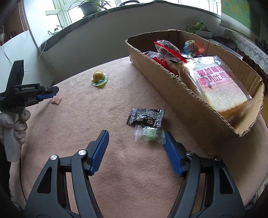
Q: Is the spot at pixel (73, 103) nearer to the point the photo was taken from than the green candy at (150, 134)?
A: no
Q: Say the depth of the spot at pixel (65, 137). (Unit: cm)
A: approx. 14.6 centimeters
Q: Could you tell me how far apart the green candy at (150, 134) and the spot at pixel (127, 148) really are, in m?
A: approx. 0.032 meters
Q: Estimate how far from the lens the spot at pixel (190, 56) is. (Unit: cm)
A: approx. 17.5 centimeters
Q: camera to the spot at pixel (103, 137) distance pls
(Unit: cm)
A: approx. 10.0 centimeters
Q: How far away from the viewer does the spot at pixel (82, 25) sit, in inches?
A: approx. 17.1 inches
